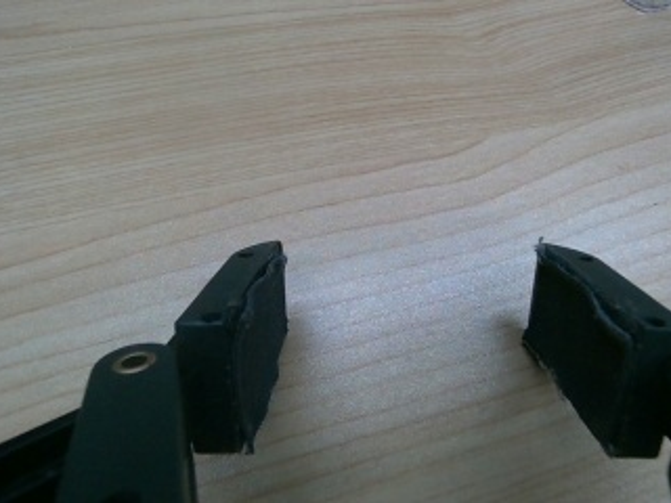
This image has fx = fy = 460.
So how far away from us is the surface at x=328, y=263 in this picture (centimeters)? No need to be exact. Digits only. 12
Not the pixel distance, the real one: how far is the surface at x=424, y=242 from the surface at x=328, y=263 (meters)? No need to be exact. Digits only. 0.03
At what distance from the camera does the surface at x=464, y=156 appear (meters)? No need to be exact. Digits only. 0.13
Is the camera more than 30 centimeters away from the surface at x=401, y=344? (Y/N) N.
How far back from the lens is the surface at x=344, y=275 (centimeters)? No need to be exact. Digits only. 12
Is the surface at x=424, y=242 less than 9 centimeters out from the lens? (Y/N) N.
